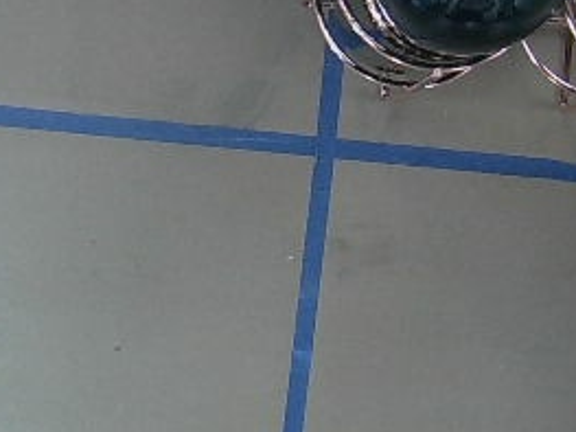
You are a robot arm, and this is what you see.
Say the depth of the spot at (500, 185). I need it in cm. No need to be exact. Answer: 51 cm
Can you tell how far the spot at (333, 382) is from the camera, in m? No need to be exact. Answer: 0.51 m
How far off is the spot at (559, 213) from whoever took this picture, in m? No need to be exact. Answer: 0.51 m
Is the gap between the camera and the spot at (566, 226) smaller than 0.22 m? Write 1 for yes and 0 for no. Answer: 0
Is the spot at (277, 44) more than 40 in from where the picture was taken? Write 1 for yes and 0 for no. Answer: 0
